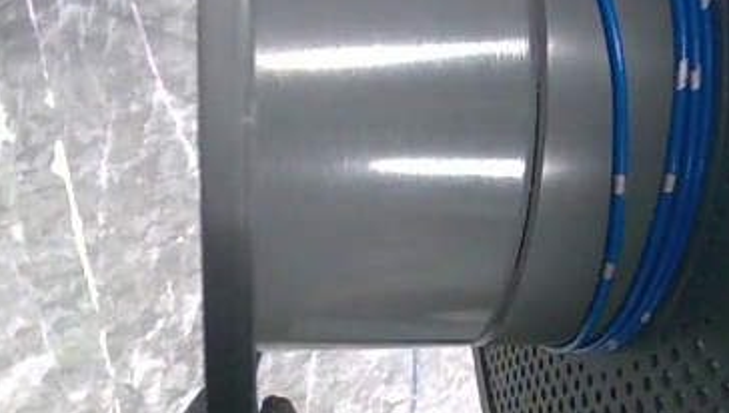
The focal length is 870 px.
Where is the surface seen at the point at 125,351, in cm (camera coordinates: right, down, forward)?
(-14.6, 8.8, 50.9)

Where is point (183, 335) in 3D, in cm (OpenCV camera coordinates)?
(-11.6, 8.3, 54.1)

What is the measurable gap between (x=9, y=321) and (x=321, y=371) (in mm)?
238

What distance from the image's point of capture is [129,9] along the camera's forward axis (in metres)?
0.546

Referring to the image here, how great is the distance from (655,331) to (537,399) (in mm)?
42

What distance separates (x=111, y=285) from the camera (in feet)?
1.673

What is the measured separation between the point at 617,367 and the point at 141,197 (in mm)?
425

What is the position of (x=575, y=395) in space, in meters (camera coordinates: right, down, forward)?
(0.039, 0.035, 0.162)

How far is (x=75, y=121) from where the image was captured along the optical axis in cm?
50.9

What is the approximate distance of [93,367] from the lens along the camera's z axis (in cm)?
49.3

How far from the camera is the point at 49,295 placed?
47.9 cm

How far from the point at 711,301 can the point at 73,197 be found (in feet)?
1.421

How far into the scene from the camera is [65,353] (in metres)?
0.482

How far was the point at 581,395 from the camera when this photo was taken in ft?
0.525

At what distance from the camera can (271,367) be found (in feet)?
1.933

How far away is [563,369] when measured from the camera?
0.545ft
